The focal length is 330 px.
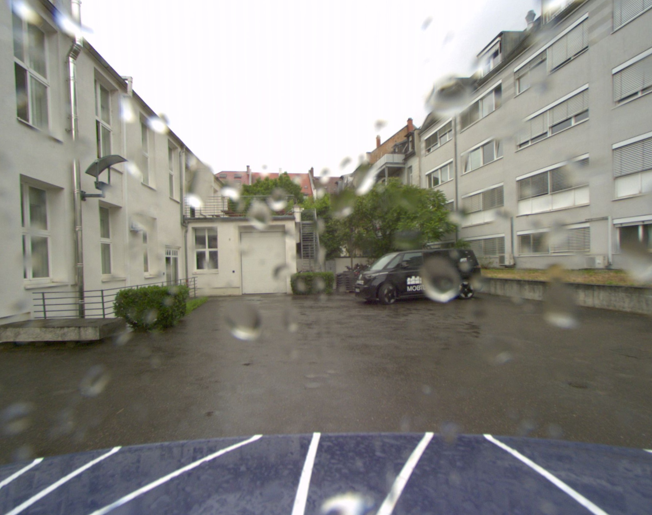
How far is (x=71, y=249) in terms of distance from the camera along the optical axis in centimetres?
844

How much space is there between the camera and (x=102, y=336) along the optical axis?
5.98 m

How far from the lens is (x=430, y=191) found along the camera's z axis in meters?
24.7

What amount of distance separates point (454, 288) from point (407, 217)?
11596mm

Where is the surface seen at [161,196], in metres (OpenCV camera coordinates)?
(-7.17, -2.65, 14.43)

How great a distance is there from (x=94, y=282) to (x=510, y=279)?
14.4 meters

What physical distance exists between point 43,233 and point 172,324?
158 inches

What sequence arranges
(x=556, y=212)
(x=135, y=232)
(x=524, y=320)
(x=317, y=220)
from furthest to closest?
(x=317, y=220)
(x=556, y=212)
(x=135, y=232)
(x=524, y=320)

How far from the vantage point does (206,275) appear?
17001 millimetres

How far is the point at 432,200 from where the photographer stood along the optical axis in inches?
970

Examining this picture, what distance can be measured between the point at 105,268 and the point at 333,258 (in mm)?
19686

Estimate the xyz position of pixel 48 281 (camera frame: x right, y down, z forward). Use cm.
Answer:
(-695, 61, 814)

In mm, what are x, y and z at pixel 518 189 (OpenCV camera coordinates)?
(10867, -3833, 19274)

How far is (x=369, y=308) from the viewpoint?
1194 cm

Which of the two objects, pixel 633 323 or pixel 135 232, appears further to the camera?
pixel 135 232

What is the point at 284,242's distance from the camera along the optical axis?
1811 cm

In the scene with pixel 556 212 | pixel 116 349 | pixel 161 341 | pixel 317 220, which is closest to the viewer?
pixel 116 349

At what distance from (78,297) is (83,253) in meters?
1.37

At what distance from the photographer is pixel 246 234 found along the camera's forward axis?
17.9 meters

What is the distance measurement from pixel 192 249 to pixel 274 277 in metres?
4.50

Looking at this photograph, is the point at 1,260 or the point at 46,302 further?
the point at 46,302

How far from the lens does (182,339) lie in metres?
7.15

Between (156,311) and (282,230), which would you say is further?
(282,230)
